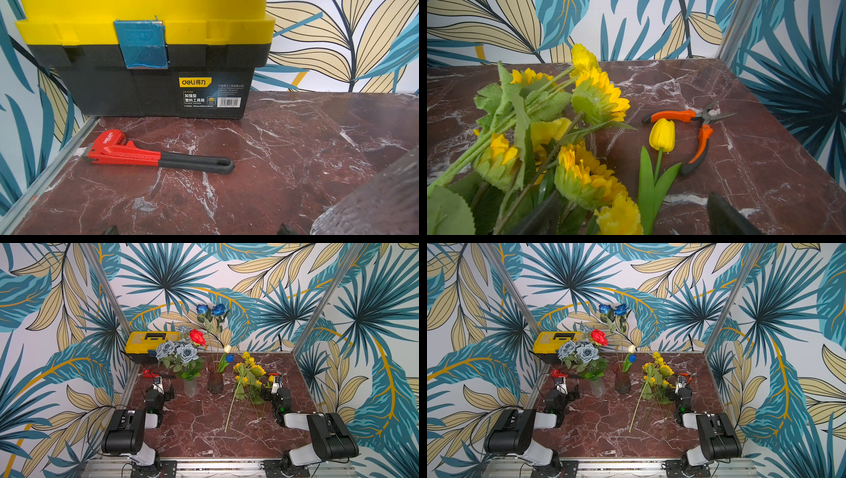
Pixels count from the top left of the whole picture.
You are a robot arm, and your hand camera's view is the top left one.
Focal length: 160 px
The distance from the fingertips to the wrench at 123,154 is one hundred eighty-eight millimetres.
